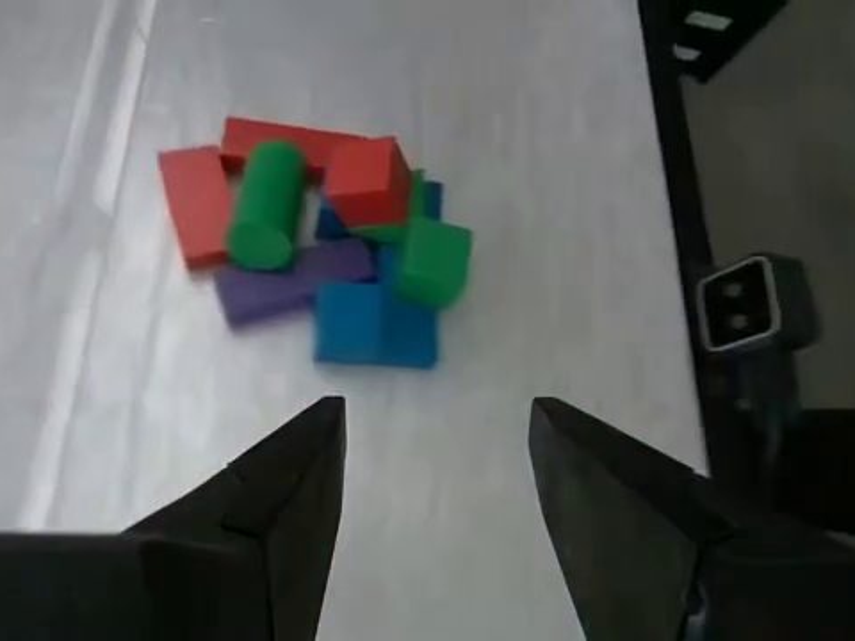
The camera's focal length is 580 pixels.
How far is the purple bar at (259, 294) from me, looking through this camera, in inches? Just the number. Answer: 10.6
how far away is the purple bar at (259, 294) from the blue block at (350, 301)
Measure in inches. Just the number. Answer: 1.7
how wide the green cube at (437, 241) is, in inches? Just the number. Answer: 1.2
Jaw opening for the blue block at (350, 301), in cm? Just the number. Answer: 2.9
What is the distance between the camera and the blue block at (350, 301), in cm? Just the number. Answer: 26.1
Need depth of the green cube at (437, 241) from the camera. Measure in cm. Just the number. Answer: 26.3
